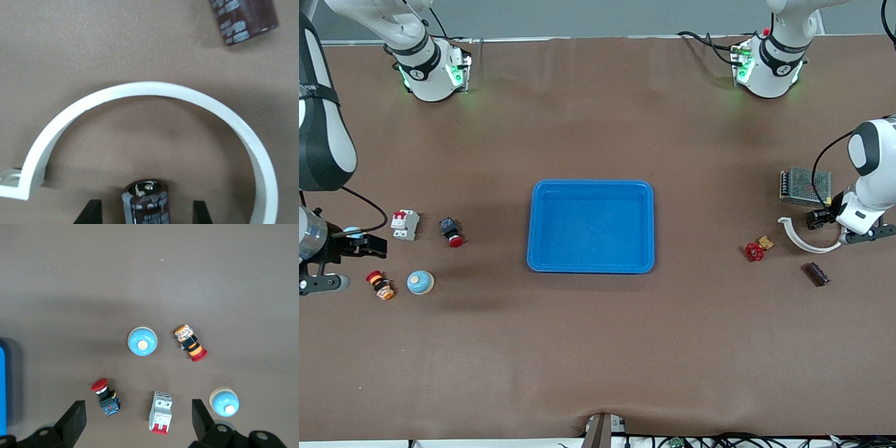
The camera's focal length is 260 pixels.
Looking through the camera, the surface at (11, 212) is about 0.185m away.
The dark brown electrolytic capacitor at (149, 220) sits 0.150m from the camera.
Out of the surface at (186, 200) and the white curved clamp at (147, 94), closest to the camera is the white curved clamp at (147, 94).
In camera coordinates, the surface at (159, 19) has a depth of 0.158m.
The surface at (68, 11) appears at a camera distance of 0.160m.
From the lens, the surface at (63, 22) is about 0.162m away.
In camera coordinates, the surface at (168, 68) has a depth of 0.163m.
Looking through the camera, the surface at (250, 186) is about 0.172m away.
